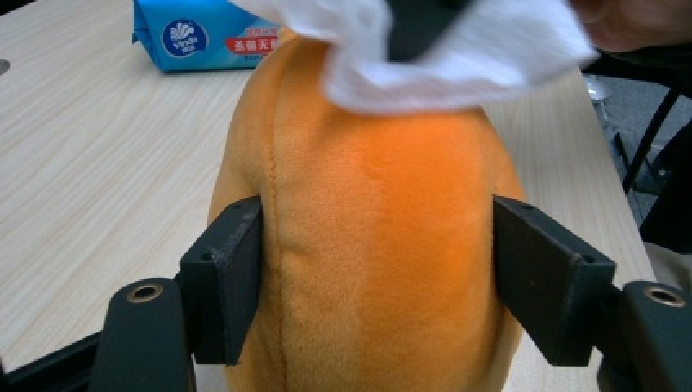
Let me know the depth of the point at [467, 296].
Options: 79 mm | 129 mm
79 mm

Which lies at the greater depth: the point at [665, 136] or the point at [57, 363]?
Options: the point at [57, 363] | the point at [665, 136]
the point at [665, 136]

Say the depth of the point at [361, 115].
Options: 149 mm | 84 mm
84 mm

Next: the point at [87, 296] or the point at [545, 334], which is closer to the camera?
Options: the point at [87, 296] | the point at [545, 334]
the point at [545, 334]

In this picture, how far from the camera is the point at [475, 281]?
Options: 175 mm | 378 mm | 37 mm | 81 mm
81 mm

The point at [665, 136] to the point at [57, 363], how far?
Options: 1620 mm | 3135 mm
1620 mm

